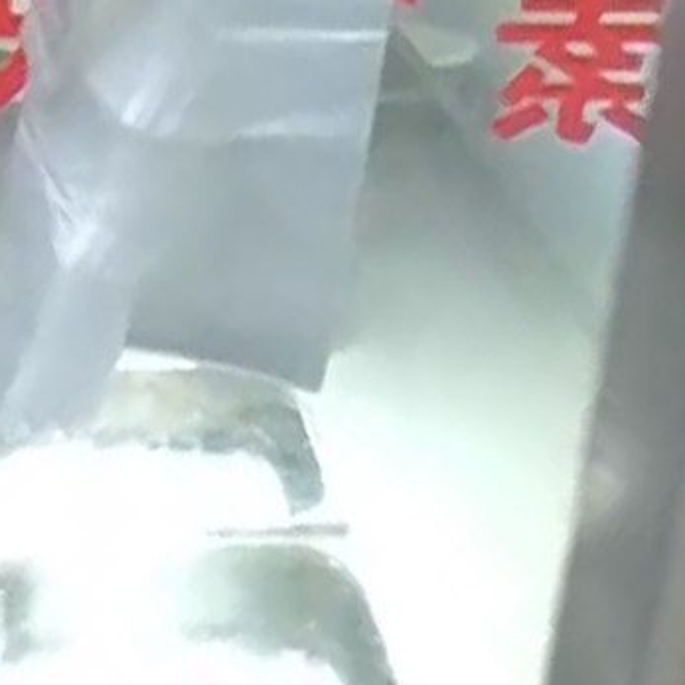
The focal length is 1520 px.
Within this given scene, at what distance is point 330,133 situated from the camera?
61.2cm

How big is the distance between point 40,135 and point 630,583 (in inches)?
14.58

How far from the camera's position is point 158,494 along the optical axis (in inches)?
53.80

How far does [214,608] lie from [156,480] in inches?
7.05

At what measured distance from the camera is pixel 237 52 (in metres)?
0.562

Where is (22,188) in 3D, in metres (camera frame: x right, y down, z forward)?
(-0.128, -0.062, 0.600)

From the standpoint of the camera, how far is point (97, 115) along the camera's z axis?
55.1cm

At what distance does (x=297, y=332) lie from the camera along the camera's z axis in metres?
0.659

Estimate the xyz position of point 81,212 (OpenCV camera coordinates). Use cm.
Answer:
(-10.0, -5.0, 57.4)

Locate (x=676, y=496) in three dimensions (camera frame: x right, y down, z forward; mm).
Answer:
(53, 24, 247)

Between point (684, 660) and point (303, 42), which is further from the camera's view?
point (303, 42)

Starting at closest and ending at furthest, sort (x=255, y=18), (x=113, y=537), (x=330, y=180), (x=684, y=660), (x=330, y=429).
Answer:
(x=684, y=660) → (x=255, y=18) → (x=330, y=180) → (x=330, y=429) → (x=113, y=537)

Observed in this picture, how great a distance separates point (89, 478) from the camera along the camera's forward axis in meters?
1.317

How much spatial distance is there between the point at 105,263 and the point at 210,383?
0.773 metres

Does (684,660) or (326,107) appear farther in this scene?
(326,107)

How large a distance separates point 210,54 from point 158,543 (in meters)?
0.893

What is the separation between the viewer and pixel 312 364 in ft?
2.203

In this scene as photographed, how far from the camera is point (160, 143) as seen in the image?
21.97 inches

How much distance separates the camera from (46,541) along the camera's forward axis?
4.349 feet

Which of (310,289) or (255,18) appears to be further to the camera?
(310,289)

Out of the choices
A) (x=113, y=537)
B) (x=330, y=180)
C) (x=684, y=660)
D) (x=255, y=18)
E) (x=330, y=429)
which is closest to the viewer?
(x=684, y=660)

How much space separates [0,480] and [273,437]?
0.251 meters

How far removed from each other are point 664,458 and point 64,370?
0.380 metres
